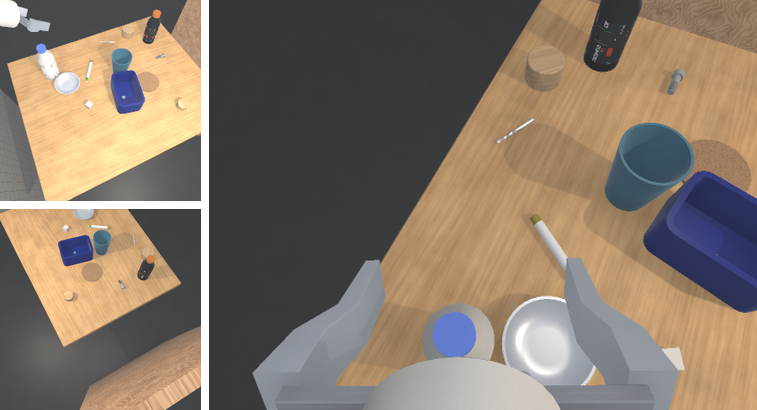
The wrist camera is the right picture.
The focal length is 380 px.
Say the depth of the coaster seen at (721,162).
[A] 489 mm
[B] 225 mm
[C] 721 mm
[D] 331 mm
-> [A] 489 mm
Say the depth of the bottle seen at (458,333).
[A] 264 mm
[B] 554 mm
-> [A] 264 mm
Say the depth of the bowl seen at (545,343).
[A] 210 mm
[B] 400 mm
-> [B] 400 mm
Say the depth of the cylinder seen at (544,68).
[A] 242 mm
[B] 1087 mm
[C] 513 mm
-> [C] 513 mm
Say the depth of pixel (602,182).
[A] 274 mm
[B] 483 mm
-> [B] 483 mm
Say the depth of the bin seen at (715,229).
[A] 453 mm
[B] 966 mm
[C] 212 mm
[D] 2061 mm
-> [A] 453 mm
